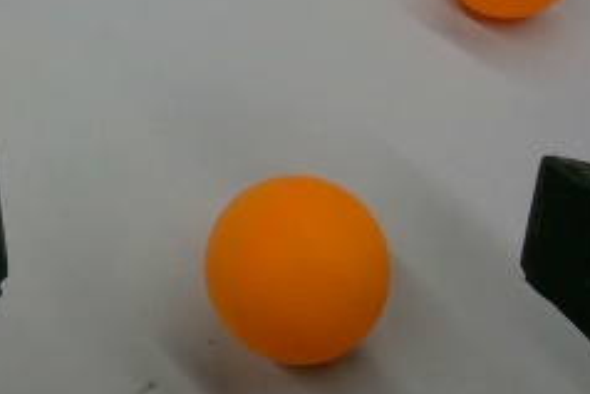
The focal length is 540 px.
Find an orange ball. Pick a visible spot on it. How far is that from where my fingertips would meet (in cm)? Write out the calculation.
Where the fingertips would meet: at (260, 169), depth ≈ 11.2 cm
Orange ball: at (296, 263), depth ≈ 10.2 cm
Ahead = object depth − fingertip depth = 10.2 − 11.2 = -1.0 cm
Right of the fingertips ≈ 0.6 cm
Down from the fingertips ≈ 1.7 cm
Distance = √(ahead² + right² + down²) = √((-1.0)² + 0.6² + 1.7²) = 2.1 cm
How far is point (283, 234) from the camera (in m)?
0.104
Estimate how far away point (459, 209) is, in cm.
14.8
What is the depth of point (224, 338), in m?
0.130
